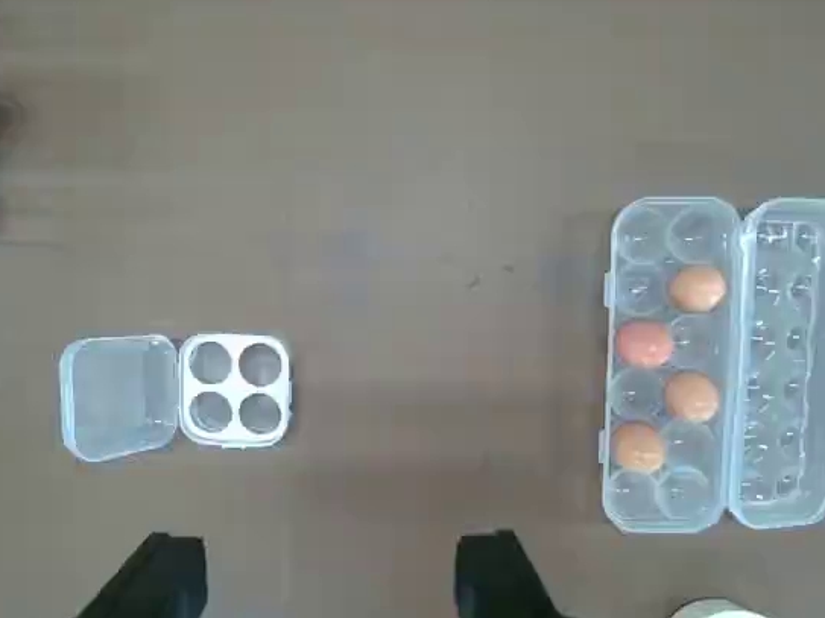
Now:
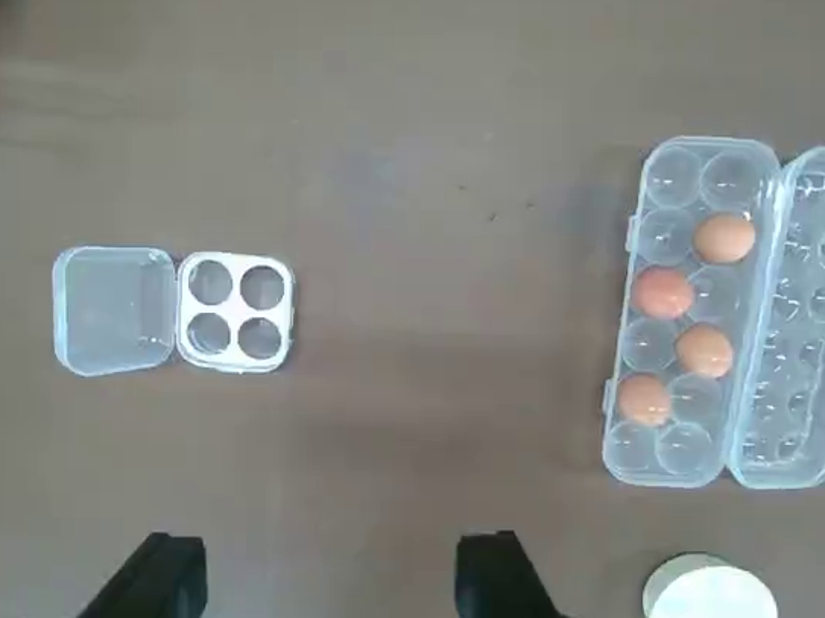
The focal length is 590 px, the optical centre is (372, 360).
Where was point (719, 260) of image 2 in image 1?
[694, 309]
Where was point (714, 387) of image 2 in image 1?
[705, 431]
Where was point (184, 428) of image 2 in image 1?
[190, 506]
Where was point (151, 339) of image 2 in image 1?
[155, 421]
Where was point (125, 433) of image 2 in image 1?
[132, 515]
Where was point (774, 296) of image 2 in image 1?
[751, 339]
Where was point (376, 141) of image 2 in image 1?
[360, 221]
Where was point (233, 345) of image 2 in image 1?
[234, 421]
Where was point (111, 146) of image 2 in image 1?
[111, 241]
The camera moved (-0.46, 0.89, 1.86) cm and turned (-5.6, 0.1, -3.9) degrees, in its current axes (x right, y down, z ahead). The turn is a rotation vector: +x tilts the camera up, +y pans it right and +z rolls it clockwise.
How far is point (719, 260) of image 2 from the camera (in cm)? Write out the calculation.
Match in image 1: (694, 309)
Lens distortion: small
With the camera's turn undone = (694, 309) rotated by (5.6, -0.1, 3.9) degrees = (701, 273)
Parallax in x = 701 - 719 = -18 px
Pixels from centre = 701 - 372 = 329 px
Depth = (focal length * move right - pixels from centre * move ahead) / parallax = (590 * (-0.46) - 329 * 1.86) / (-18) = (-271.4 - 611.94) / (-18) = -883.34 / (-18) = 49.1 cm
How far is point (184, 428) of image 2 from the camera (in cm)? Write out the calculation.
Match in image 1: (190, 506)
Lens distortion: small
With the camera's turn undone = (190, 506) rotated by (5.6, -0.1, 3.9) degrees = (185, 434)
Parallax in y = 434 - 428 = 6 px, too small to triangulate
Depth ~ 58.1 cm
